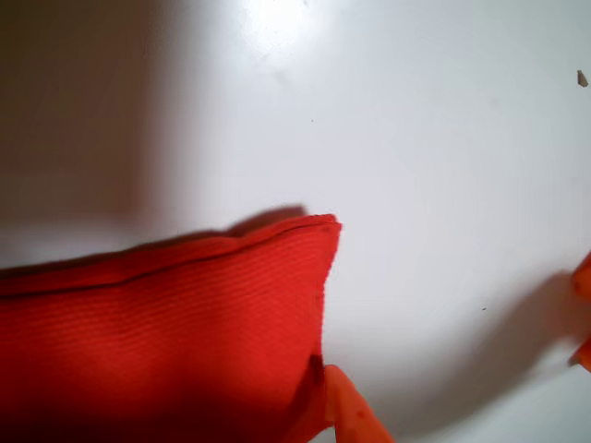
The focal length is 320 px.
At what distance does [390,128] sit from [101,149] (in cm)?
7.8

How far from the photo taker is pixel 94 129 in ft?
0.246

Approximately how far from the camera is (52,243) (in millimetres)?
83

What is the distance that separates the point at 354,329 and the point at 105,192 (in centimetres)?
10.1

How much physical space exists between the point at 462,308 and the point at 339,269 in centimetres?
7.1

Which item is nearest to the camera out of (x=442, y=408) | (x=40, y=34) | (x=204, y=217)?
(x=40, y=34)

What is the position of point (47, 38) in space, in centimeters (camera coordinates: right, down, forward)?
(-5.1, -3.9, 6.5)

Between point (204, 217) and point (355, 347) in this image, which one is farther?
point (355, 347)

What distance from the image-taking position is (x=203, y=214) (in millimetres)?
91

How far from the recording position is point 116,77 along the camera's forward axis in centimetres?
7.2

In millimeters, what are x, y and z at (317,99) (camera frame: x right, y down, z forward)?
(6, -34, 86)

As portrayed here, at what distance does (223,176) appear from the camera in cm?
8.8

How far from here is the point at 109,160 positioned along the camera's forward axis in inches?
3.10

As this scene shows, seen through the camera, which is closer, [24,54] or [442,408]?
[24,54]

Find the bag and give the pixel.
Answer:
[166,332]

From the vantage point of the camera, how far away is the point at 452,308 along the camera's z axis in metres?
0.144

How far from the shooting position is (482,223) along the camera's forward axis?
12.6cm

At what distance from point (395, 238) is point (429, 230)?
14mm
